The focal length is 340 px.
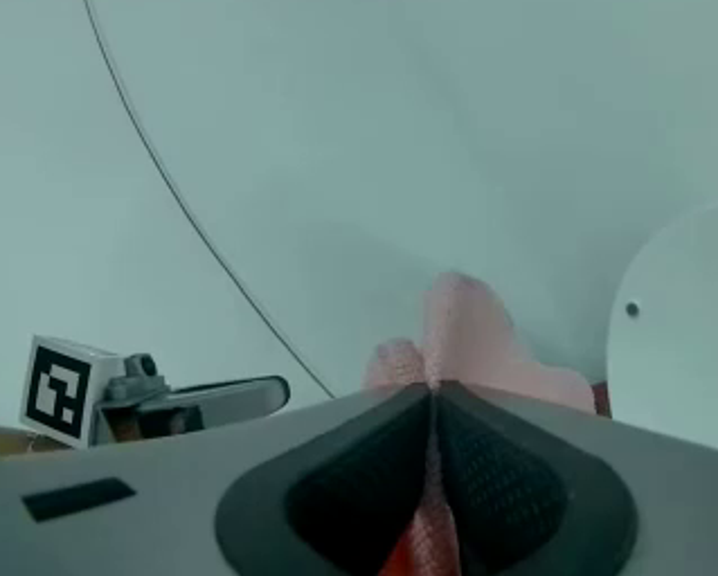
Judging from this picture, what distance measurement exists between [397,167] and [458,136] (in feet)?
0.752

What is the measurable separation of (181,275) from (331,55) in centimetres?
67.5

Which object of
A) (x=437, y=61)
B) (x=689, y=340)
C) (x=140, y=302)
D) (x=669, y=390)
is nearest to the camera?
(x=689, y=340)

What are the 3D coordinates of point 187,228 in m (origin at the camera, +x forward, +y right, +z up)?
(0.728, -0.378, 0.118)

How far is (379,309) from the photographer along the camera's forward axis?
829 mm

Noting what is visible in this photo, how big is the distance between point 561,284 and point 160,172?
105.7 centimetres

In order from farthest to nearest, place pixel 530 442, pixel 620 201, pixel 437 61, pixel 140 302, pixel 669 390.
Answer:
pixel 437 61 → pixel 140 302 → pixel 620 201 → pixel 669 390 → pixel 530 442

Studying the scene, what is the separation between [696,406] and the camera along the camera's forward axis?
0.272 meters

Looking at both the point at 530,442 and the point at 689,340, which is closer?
the point at 530,442

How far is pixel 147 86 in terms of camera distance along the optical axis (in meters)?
0.700

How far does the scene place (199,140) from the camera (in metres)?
0.731

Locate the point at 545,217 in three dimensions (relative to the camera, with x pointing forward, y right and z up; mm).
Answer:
(776, 479, 172)

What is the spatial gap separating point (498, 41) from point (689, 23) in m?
0.427

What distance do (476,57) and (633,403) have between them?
813mm

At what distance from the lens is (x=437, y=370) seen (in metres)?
0.116

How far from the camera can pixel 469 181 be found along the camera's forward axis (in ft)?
2.934

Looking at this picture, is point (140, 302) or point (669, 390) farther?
point (140, 302)

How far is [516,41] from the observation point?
1.825 feet

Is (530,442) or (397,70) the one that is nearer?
(530,442)

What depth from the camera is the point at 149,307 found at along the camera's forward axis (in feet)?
2.328

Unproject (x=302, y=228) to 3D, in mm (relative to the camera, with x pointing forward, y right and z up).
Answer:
(785, -131, 134)

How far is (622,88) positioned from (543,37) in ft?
0.665

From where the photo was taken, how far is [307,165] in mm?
787
